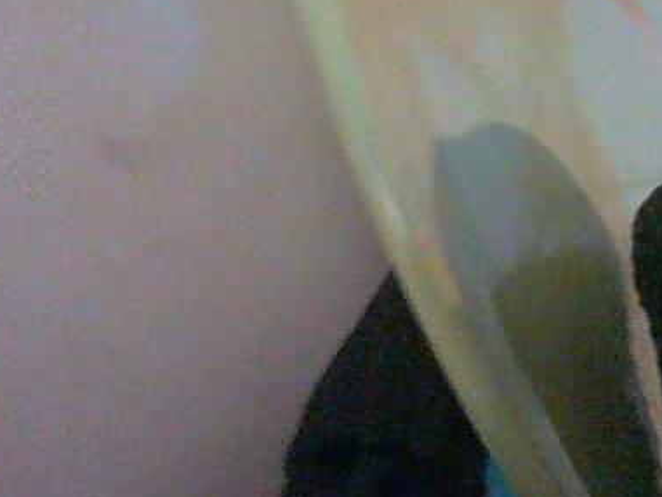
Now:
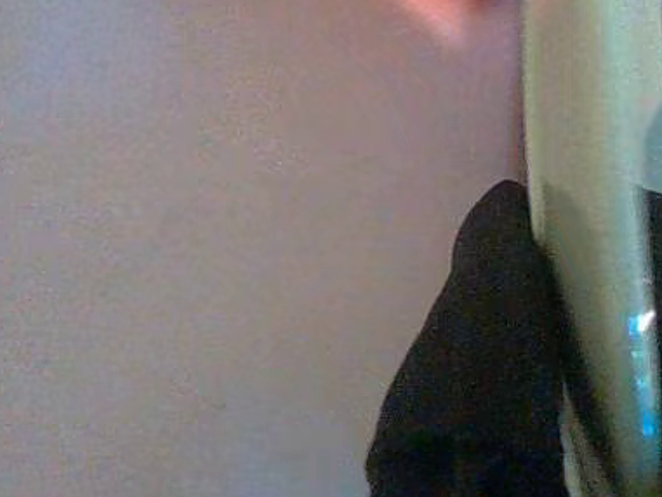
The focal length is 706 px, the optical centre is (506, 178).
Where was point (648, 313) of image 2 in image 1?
moved
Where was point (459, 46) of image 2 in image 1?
out of view
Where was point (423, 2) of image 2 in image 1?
out of view
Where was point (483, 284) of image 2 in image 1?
on the gripper
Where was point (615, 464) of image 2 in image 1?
on the gripper
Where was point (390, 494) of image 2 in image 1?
on the gripper
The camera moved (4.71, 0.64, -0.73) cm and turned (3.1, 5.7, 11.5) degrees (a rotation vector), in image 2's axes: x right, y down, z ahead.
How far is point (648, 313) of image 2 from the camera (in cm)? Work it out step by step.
In image 1: it moved, so can't triangulate
Depth by eye: about 6.5 cm
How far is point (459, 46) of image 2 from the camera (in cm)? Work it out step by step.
In image 1: out of view, so can't triangulate
Depth by eye: about 28.1 cm
